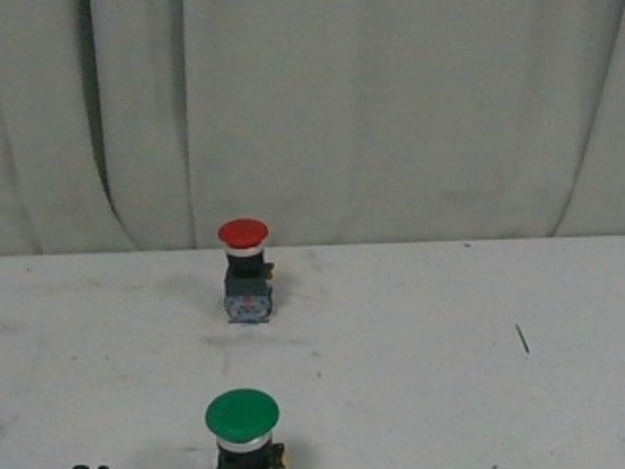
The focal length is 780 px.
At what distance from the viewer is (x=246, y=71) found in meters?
0.62

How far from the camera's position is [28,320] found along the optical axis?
62.0 cm

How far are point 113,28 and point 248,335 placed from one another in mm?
253

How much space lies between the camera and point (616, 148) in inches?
26.01

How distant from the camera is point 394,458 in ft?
1.53

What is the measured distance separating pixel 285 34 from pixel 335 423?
0.980 ft

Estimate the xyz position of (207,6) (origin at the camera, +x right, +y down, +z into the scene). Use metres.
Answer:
(-0.078, -0.168, 0.590)

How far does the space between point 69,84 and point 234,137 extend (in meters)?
0.14

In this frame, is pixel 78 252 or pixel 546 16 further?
pixel 78 252

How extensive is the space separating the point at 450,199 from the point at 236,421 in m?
0.37

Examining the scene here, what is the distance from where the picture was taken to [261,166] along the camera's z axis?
669 mm

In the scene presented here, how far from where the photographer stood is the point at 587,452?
468 mm

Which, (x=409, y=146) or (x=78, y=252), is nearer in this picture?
(x=409, y=146)

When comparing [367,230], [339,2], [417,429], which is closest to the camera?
[417,429]

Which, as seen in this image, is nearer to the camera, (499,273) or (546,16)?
(546,16)

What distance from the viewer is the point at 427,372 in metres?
0.55

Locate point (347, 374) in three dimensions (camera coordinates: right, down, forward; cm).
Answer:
(2.5, 10.0, 54.4)

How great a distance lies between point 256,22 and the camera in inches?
23.65

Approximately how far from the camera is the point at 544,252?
0.70m

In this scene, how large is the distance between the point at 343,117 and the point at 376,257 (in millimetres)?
131

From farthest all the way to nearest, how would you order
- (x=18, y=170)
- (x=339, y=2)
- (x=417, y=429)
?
(x=18, y=170), (x=339, y=2), (x=417, y=429)

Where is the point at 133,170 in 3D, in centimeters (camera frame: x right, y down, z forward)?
(-15.2, -5.4, 66.6)
